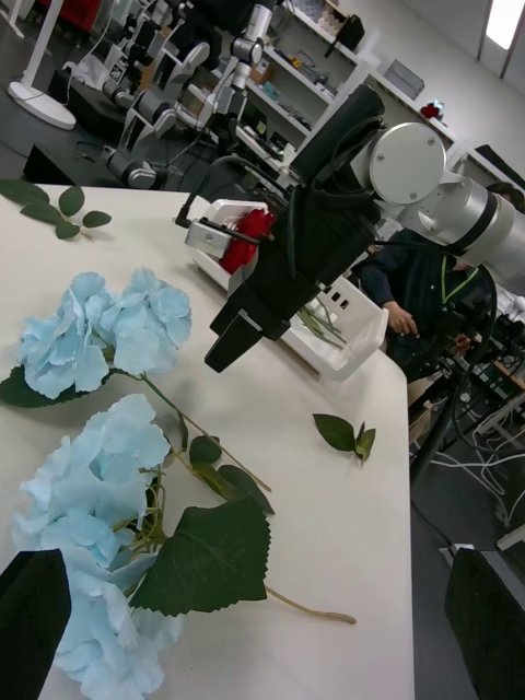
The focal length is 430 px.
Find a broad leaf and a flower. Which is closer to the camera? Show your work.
Broad leaf: at (207, 560), depth ≈ 22.4 cm
Flower: at (150, 324), depth ≈ 37.2 cm
Compare the depths: 22.4 < 37.2
Closer to the camera: broad leaf
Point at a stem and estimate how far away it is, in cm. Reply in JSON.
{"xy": [298, 606], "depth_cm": 36.3}
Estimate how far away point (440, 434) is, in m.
1.189
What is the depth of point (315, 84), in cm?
516.2
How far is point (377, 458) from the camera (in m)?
0.665
